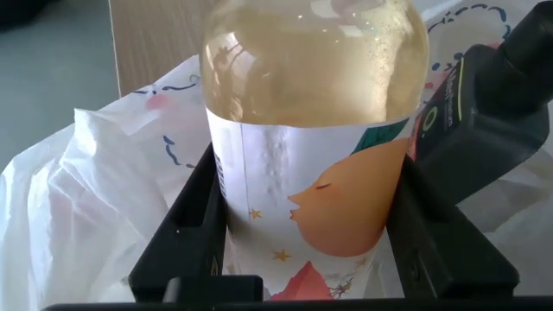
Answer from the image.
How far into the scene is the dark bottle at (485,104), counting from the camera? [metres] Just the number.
0.116

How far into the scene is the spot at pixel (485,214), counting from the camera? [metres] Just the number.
0.186

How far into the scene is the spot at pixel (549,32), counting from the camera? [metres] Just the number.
0.099

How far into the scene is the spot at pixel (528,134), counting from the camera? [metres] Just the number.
0.110

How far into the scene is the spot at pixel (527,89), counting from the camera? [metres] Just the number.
0.108

